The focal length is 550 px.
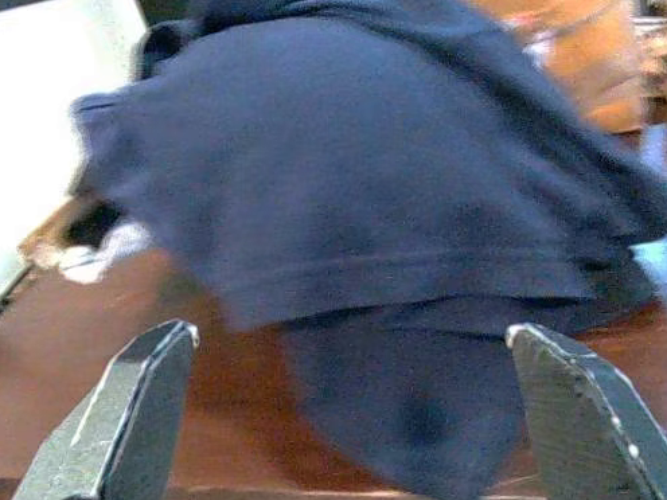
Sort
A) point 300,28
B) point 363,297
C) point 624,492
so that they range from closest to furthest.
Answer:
1. point 624,492
2. point 363,297
3. point 300,28

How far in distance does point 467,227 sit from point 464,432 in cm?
9.7

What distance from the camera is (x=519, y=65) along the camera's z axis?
0.982ft

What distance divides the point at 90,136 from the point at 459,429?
24.7 centimetres

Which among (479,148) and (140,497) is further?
(479,148)

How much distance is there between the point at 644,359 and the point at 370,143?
0.628 ft

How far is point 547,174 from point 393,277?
0.358ft

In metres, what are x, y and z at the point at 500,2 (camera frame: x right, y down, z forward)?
(0.141, -0.210, 0.469)

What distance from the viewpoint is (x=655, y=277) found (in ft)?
1.152

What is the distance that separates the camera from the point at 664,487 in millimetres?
67

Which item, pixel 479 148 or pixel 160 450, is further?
pixel 479 148

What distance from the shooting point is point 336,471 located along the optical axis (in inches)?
10.92

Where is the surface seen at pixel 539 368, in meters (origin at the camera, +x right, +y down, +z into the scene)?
(0.039, 0.022, 0.102)

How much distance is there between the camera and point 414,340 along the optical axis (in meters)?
0.266

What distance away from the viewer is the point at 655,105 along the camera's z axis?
0.585 m

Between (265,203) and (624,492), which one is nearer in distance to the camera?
(624,492)

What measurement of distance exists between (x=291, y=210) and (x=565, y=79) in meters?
0.372

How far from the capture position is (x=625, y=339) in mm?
310

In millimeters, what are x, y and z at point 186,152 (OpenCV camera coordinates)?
(-73, -48, 270)

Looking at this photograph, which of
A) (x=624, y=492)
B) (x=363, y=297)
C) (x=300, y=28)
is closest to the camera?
(x=624, y=492)

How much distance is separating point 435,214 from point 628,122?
1.288 ft

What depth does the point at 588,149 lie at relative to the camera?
303 mm

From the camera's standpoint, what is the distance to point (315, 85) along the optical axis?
266mm
